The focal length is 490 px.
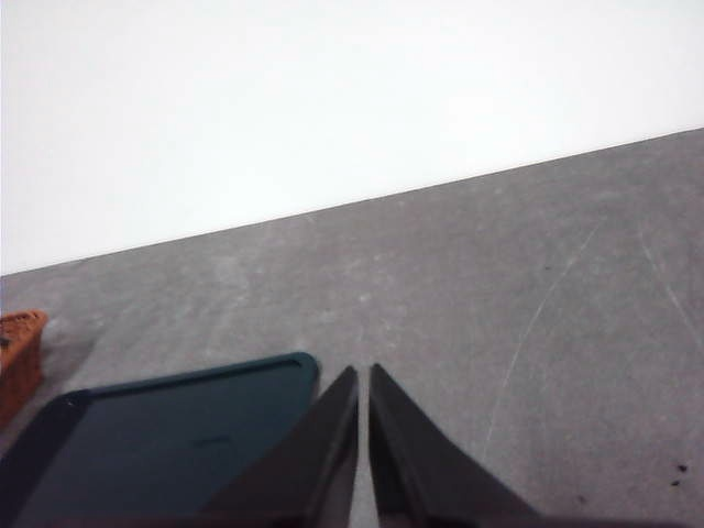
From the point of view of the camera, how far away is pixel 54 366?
542 mm

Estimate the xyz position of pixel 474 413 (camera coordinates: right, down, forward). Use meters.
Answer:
(0.082, 0.108, 0.356)

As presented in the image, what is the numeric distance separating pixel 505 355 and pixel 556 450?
95mm

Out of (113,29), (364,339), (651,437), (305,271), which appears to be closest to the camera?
(651,437)

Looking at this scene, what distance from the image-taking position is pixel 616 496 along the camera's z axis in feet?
0.93

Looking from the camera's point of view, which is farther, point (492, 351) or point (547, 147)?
point (547, 147)

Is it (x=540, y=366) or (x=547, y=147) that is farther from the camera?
(x=547, y=147)

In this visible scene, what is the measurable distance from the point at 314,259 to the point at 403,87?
26.8 cm

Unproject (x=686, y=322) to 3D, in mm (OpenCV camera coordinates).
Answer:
(253, 47, 386)

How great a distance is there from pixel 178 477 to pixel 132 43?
56.4 cm

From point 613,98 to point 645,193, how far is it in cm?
17.7

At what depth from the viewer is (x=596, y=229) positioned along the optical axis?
535mm

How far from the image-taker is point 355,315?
49.7 centimetres

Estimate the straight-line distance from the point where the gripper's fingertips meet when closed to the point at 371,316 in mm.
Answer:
369

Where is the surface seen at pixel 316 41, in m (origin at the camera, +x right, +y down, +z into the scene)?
(-0.059, -0.291, 0.655)

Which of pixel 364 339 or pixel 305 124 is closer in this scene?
pixel 364 339

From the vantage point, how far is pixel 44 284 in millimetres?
758

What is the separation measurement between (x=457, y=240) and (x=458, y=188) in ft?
0.51

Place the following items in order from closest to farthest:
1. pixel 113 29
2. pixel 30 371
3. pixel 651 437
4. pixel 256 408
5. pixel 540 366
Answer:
1. pixel 651 437
2. pixel 540 366
3. pixel 256 408
4. pixel 30 371
5. pixel 113 29

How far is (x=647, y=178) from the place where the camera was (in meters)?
0.61

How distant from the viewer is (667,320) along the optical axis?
0.39 metres

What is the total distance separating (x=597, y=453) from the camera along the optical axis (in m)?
0.31

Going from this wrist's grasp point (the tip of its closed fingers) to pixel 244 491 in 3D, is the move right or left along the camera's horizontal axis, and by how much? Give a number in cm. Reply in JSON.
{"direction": "left", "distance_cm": 1.8}

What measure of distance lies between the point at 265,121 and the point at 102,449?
1.536ft

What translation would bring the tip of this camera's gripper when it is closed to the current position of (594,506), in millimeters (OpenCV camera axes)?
(130, 108, 157)

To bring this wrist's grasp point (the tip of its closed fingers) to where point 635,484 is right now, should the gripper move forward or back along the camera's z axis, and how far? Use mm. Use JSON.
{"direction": "forward", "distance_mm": 162}

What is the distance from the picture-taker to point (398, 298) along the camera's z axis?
1.660 feet
